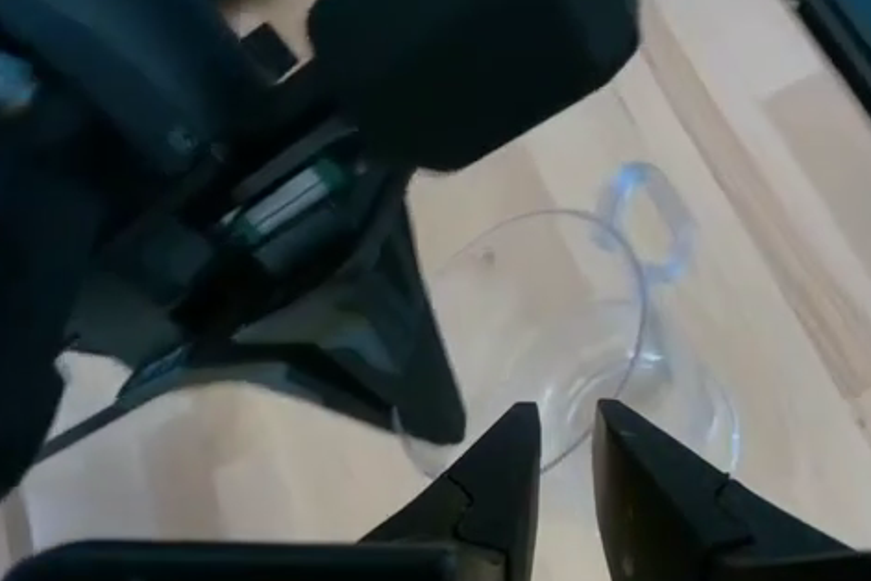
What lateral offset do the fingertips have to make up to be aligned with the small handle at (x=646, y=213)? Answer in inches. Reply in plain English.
I need to move sideways to line up with the small handle at (x=646, y=213), and the move is 2.8 in right.
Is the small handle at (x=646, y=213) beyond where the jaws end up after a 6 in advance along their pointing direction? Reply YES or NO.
YES
